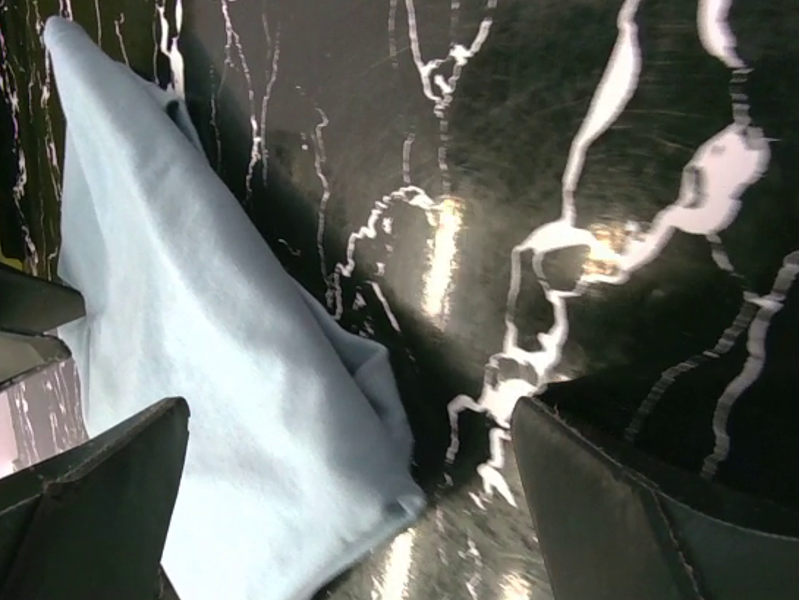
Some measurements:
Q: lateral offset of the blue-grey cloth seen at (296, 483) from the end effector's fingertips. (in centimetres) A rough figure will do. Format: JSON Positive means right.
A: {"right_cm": -2}
